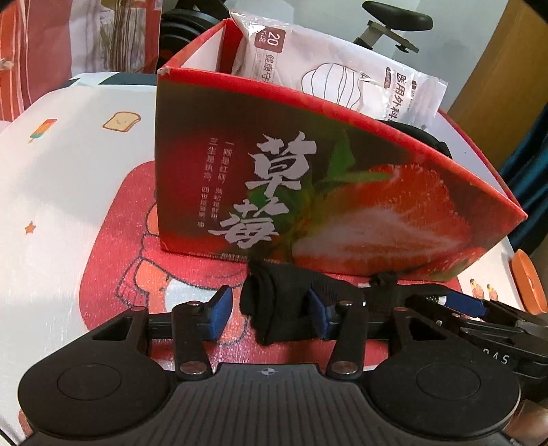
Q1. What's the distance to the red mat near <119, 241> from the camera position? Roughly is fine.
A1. ~6 in

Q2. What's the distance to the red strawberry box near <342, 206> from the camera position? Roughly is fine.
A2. ~5 in

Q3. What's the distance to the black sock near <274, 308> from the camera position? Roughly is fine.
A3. ~5 in

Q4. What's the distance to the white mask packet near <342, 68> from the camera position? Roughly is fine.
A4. ~9 in

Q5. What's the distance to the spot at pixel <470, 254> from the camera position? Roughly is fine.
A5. ~7 in

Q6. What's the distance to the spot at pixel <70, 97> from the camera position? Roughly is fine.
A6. ~10 in

